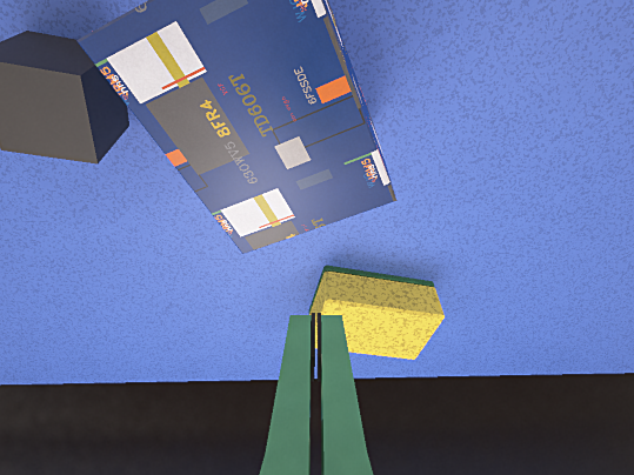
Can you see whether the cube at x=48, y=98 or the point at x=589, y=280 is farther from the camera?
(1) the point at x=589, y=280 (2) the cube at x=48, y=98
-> (1) the point at x=589, y=280
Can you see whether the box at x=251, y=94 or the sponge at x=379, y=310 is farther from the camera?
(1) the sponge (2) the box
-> (1) the sponge
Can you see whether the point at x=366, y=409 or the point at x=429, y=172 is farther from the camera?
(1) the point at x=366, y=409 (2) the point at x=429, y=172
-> (1) the point at x=366, y=409
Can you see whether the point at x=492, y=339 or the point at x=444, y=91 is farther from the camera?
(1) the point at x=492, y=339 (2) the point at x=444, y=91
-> (1) the point at x=492, y=339
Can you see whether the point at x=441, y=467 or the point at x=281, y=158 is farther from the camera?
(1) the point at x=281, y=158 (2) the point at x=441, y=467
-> (2) the point at x=441, y=467
